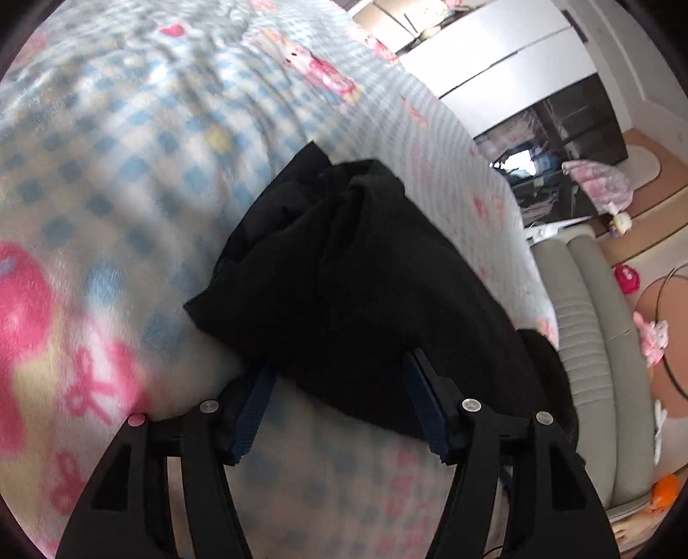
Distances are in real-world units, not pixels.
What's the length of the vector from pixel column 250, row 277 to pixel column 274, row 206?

48 millimetres.

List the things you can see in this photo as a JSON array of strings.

["black gripper fingers", "black cloth", "blue and white checked bed cover with pink patterns", "grey padded seat or headboard", "white cabinet with a dark glossy section", "pink soft toy", "orange round object", "black cable"]

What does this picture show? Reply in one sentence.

A black two-fingered gripper is over a bunched-up piece of black fabric on a bed cover with a blue and white check and pink patterns, with a grey padded seat or headboard and a white cabinet in the background.

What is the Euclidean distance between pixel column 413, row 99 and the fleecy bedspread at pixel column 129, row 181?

832 millimetres.

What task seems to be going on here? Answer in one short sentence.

The gripper seems to be handling a piece of black cloth on a bed, perhaps to fold it or pick it up.

